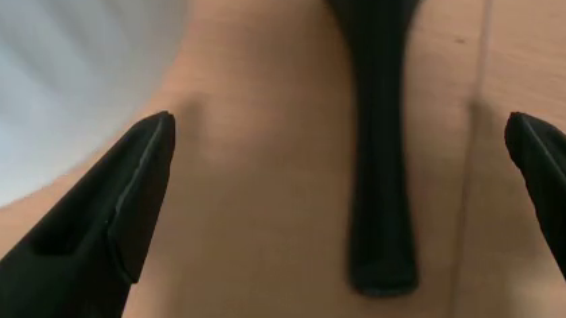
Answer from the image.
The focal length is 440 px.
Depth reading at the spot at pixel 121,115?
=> 16.8 cm
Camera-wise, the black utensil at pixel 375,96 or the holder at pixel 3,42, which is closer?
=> The holder
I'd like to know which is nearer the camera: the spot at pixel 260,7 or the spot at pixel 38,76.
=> The spot at pixel 38,76
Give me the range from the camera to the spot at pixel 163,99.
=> 15.8 cm
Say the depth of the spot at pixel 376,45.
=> 15.3 cm
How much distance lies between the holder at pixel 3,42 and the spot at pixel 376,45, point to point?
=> 11.5 cm
